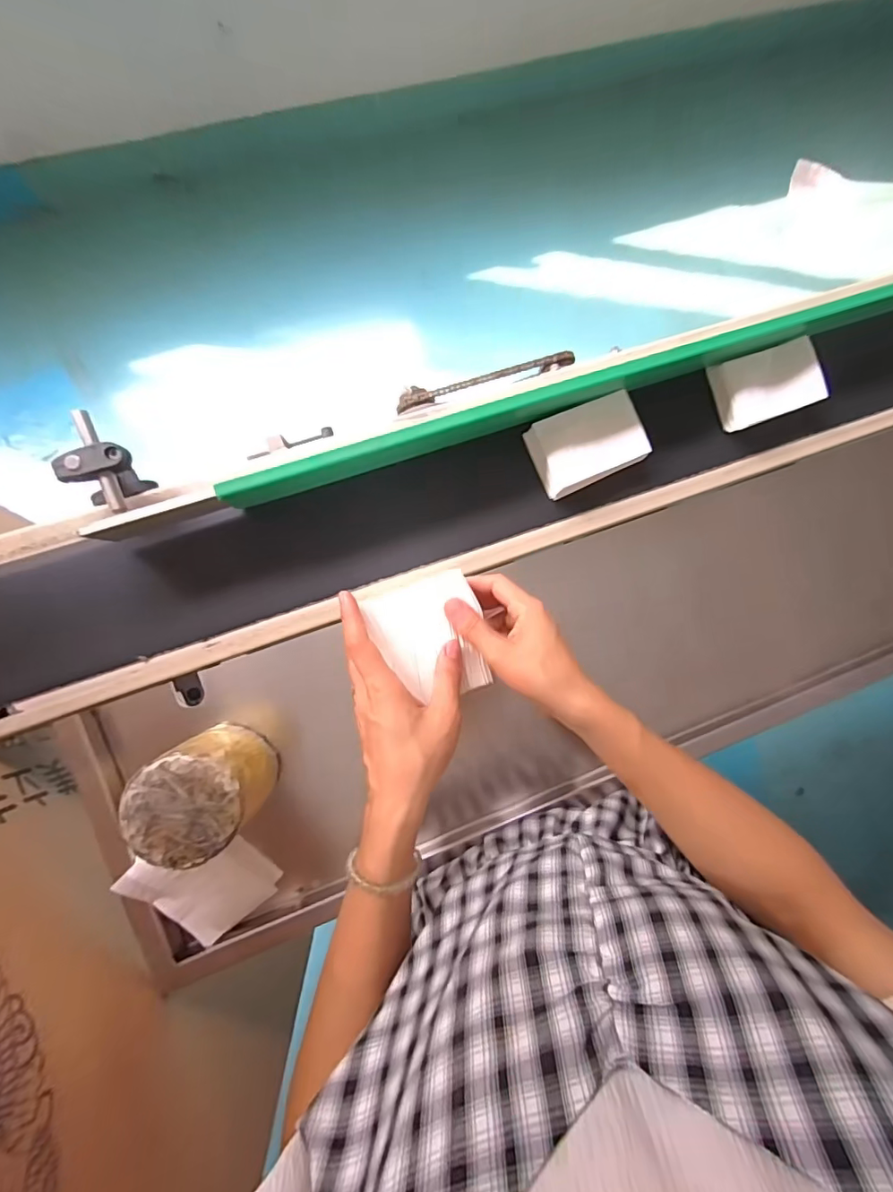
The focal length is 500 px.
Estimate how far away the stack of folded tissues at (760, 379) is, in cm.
52.6
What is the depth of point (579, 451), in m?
0.482
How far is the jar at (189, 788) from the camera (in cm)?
40.4
